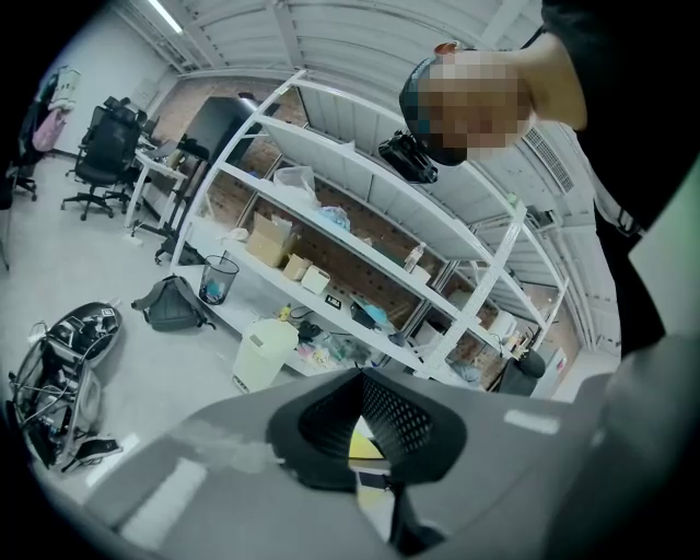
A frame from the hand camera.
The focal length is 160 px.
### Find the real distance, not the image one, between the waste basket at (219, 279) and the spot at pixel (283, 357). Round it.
0.6 m

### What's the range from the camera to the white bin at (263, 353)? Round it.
0.6 m

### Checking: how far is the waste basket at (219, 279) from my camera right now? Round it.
0.9 m

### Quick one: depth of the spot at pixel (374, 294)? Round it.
1.5 m

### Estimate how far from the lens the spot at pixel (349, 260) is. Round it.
1.5 m

